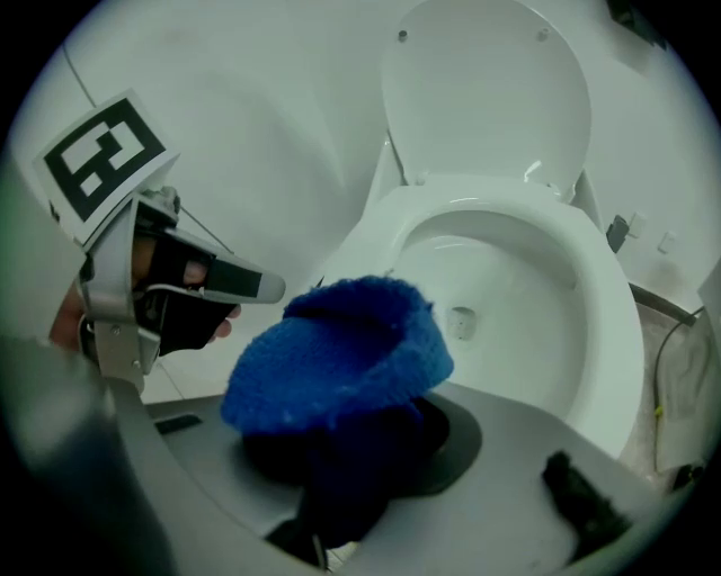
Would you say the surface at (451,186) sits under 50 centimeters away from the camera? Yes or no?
Yes
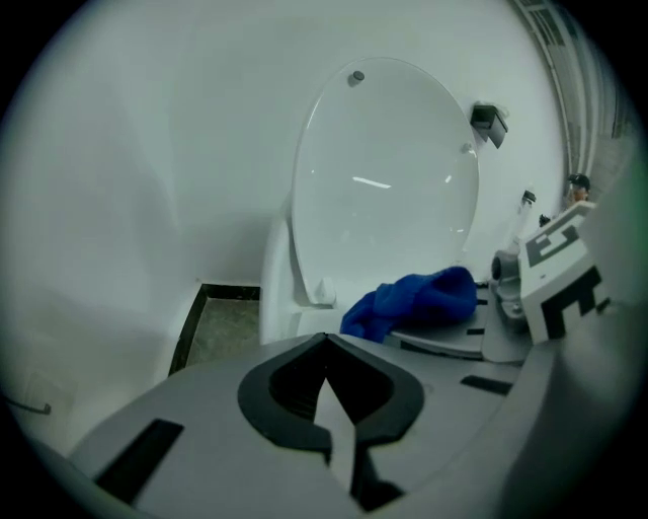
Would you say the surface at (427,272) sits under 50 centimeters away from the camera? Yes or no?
Yes
